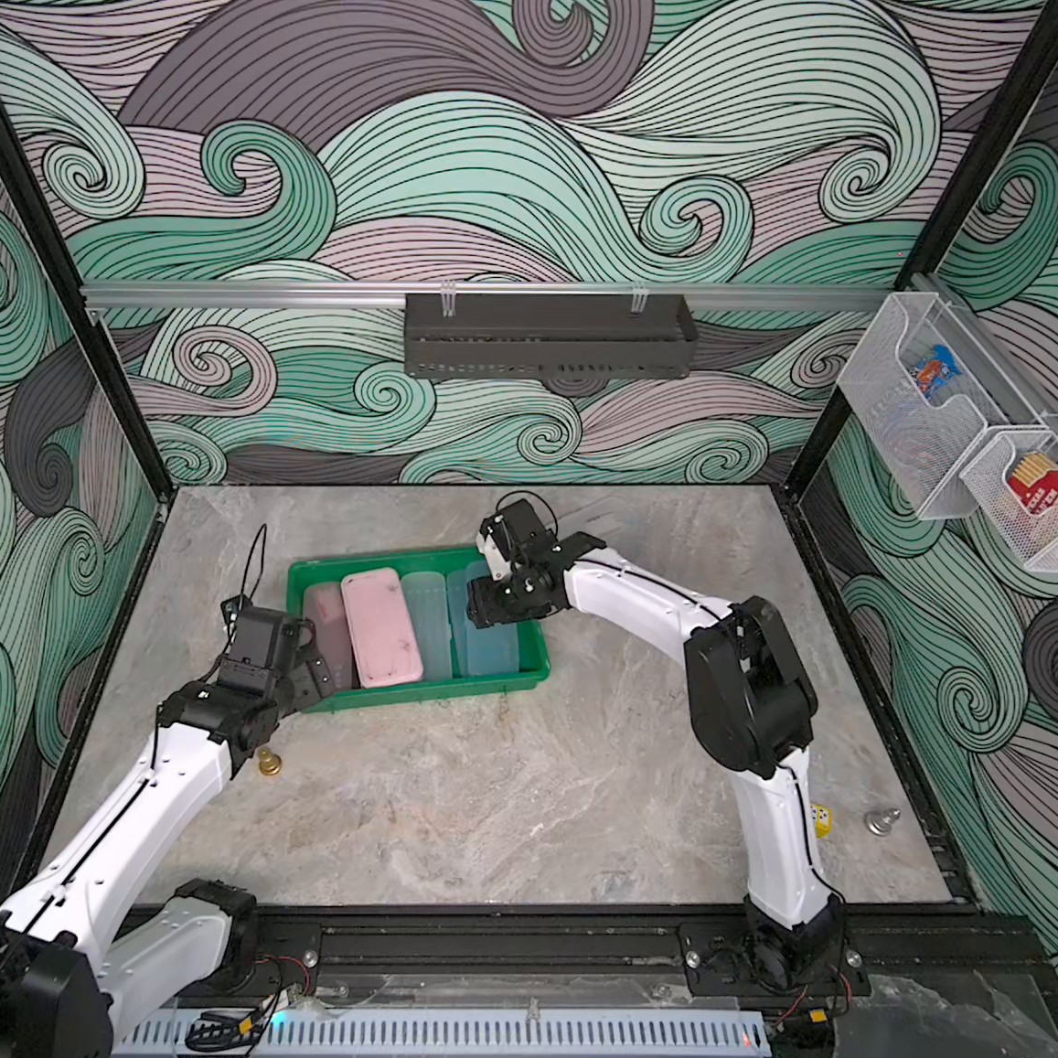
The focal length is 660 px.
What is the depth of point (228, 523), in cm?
118.3
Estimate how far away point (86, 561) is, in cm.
102.8
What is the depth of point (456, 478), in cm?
126.5
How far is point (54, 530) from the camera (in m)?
0.95
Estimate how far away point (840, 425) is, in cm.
113.8
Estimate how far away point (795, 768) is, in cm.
58.3
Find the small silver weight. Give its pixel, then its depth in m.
(877, 822), 0.831 m
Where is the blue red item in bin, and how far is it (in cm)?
(937, 368), 84.7 cm
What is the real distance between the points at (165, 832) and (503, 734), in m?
0.52
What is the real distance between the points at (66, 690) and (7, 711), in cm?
12.7
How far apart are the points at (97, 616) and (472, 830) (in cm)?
67.6
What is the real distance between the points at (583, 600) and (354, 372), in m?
0.60
